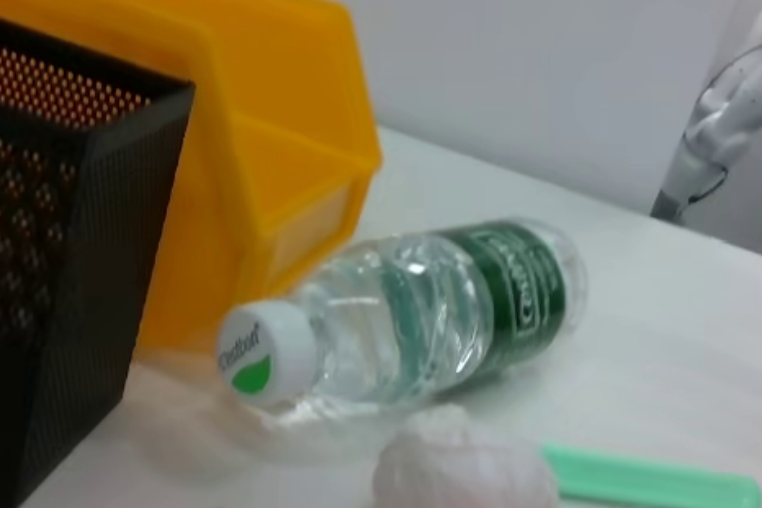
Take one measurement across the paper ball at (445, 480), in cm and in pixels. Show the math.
Actual size ≈ 4.8 cm
Edge pixels: (374, 498), (542, 457)
Size in pixels = √((542 − 374)² + (498 − 457)²) = 173 px
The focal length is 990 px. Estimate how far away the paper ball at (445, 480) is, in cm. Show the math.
Distance = focal length × actual size / size in pixels = 990 × 4.8 / 173 = 27.5 cm
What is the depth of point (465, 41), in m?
0.739
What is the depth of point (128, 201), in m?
0.261
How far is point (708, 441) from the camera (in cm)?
40.4
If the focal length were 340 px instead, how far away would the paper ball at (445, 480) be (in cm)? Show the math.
Distance = focal length × actual size / size in pixels = 340 × 4.8 / 173 = 9.4 cm
